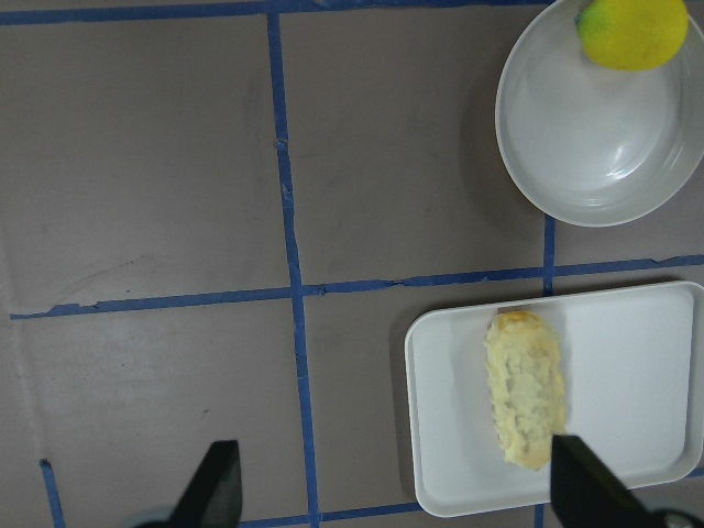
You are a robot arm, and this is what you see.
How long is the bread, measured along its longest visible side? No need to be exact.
I'd guess 15 centimetres.
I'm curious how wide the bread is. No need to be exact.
Best guess: 7 centimetres.
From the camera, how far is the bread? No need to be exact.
Looks like 46 centimetres.
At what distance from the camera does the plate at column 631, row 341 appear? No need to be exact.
Approximately 51 centimetres.
